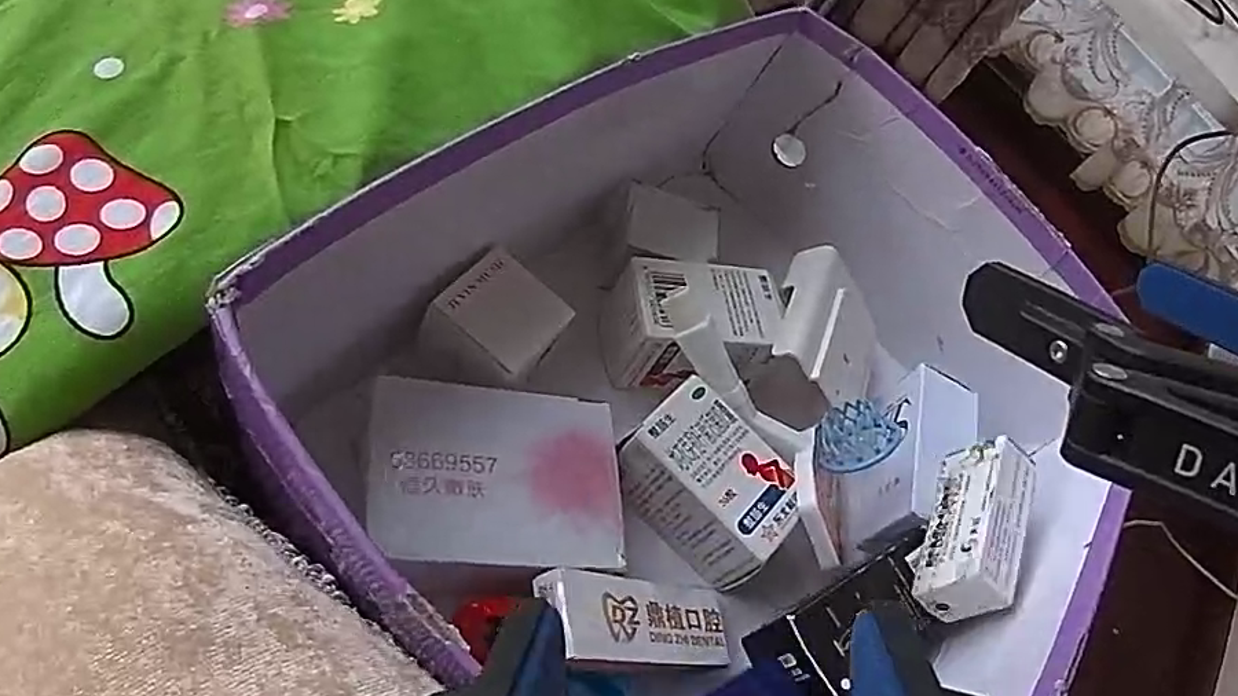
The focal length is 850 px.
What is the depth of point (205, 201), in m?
0.20
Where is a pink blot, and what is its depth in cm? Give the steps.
Position in the image: (567, 475)
Endpoints: (527, 476), (616, 476)
Size in pixels = 616 − 527 = 89 px
Real size ≈ 3.1 cm
Distance = focal length × real size ÷ size in pixels = 850 × 3.1 ÷ 89 = 29.6 cm
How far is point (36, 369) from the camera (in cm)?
15.6
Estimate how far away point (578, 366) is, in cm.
33.9
